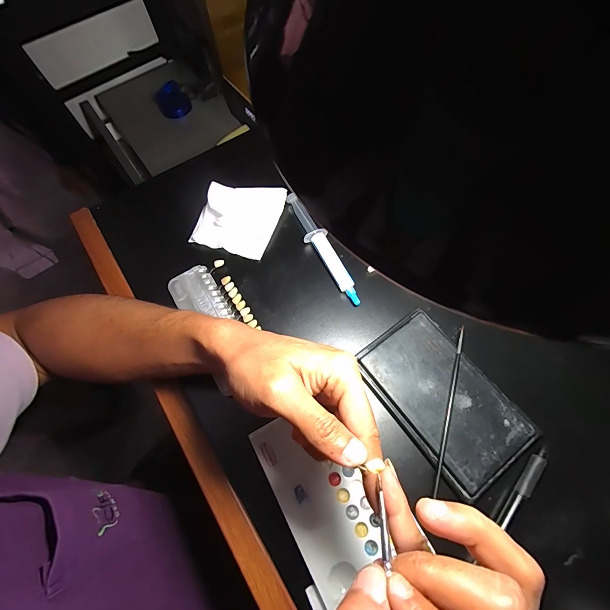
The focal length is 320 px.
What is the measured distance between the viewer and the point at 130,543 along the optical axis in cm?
30.1

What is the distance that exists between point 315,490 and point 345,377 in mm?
131

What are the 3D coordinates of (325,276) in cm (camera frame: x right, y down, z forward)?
(2.4, -3.2, 36.7)

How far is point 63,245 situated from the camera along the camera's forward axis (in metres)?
1.530

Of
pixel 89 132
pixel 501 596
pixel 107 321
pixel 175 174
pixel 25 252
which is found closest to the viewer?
pixel 501 596

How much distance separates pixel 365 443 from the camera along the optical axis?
189 millimetres

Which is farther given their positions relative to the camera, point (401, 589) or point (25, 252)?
point (25, 252)

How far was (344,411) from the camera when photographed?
19.7 cm

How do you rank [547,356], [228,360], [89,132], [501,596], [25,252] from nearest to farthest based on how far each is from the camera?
[501,596]
[228,360]
[547,356]
[89,132]
[25,252]

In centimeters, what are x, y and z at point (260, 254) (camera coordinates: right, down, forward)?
(-5.3, -6.0, 37.9)

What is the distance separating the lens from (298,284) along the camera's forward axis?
1.198 feet

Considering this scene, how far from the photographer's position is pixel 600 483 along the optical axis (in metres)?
0.275

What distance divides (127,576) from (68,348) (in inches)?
8.09

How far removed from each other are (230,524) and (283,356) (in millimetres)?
174

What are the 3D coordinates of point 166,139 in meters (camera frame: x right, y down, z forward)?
(-0.396, -0.473, 0.912)

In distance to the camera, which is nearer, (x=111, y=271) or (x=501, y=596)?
(x=501, y=596)

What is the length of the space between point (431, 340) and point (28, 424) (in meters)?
1.058

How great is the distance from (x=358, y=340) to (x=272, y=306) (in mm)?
101

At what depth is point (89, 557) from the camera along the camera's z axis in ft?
0.839

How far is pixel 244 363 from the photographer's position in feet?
0.677

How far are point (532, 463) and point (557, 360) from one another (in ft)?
0.404

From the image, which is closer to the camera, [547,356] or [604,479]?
[604,479]

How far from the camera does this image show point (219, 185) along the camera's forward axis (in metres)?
0.374
